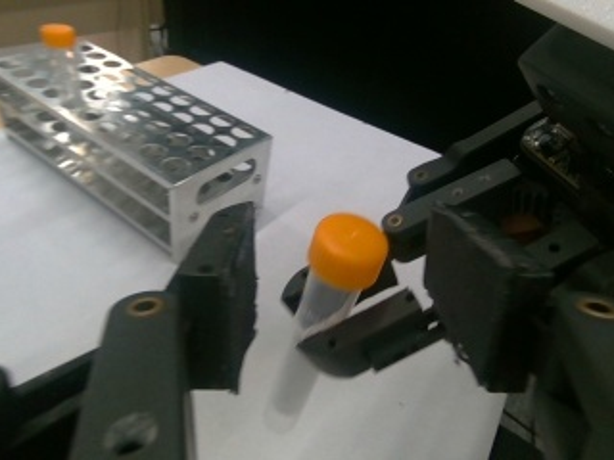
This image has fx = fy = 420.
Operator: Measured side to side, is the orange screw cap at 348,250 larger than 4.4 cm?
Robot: No
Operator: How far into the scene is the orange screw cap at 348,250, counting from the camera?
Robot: 11.0 cm
